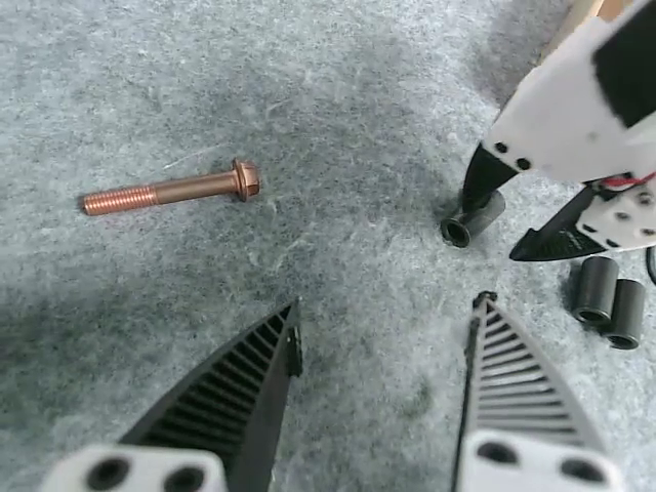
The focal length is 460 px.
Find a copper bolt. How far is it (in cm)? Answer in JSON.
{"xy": [242, 181], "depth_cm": 21.0}
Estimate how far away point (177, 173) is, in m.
0.22
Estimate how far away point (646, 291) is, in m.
0.27
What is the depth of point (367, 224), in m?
0.23
